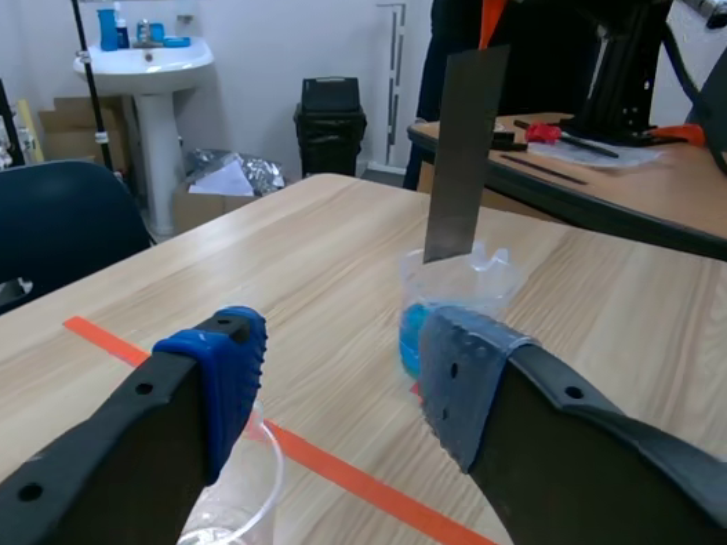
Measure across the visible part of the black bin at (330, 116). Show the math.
Actual span ≈ 30.4 cm
Edges: (297, 126), (366, 126)
Span in the image = 366 − 297 = 69 px
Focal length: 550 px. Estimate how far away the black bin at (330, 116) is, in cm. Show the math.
Distance = focal length × actual span / span in the image = 550 × 30.4 / 69 = 242.3 cm
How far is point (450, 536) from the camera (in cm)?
32.8
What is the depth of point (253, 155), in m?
2.65
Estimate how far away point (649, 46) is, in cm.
98.1
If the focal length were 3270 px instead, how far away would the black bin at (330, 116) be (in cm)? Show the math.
Distance = focal length × actual span / span in the image = 3270 × 30.4 / 69 = 1440.7 cm
